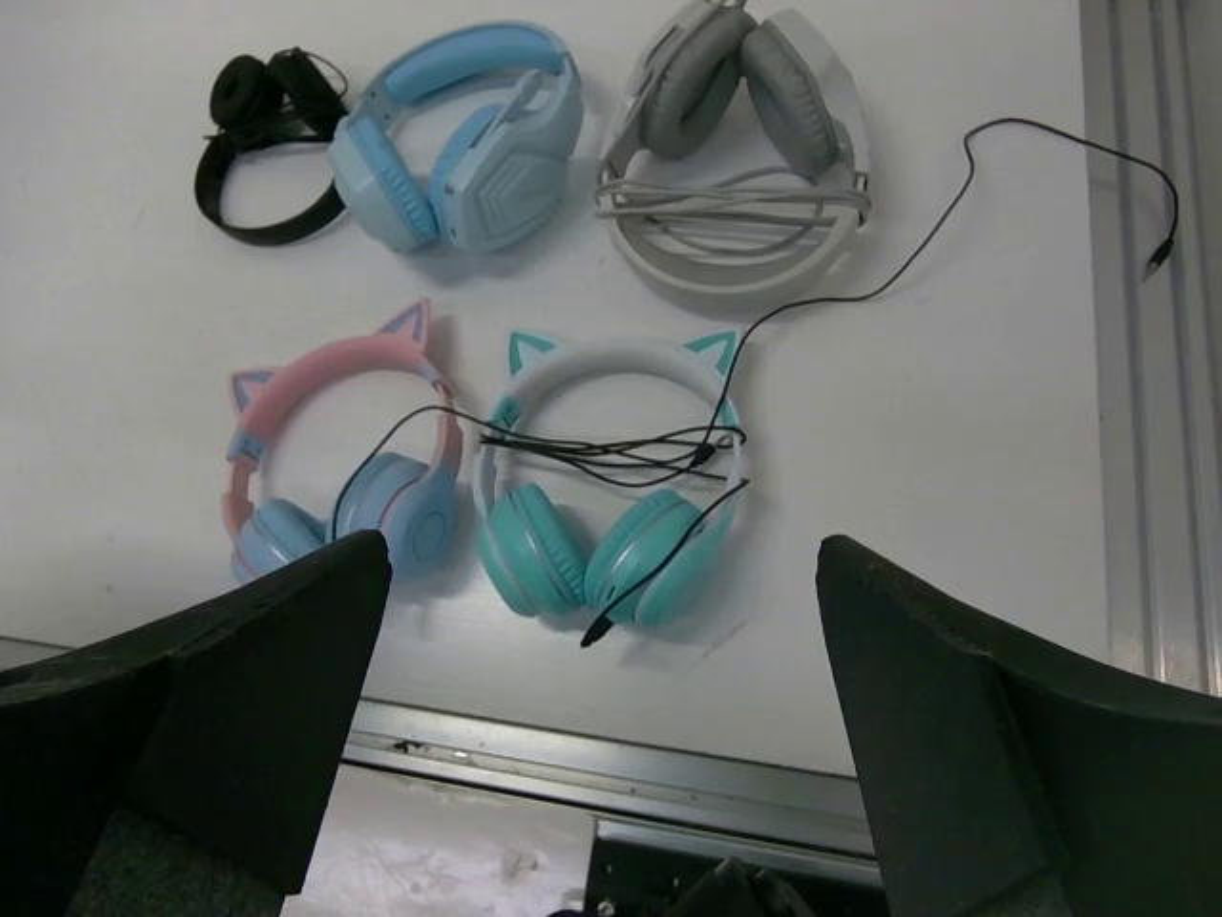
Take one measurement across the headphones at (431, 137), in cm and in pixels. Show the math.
Physical size ≈ 17.6 cm
Edge pixels: (334, 140), (577, 135)
Apparent size = √((577 - 334)² + (140 - 135)²) = 243 px
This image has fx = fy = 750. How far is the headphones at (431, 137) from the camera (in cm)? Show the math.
Depth = focal length × physical size / apparent size = 750 × 17.6 / 243 = 54.3 cm
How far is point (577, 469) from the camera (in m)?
0.524
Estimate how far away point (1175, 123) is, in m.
0.550
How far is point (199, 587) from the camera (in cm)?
55.1
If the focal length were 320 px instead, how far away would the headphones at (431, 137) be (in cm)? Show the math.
Depth = focal length × physical size / apparent size = 320 × 17.6 / 243 = 23.2 cm
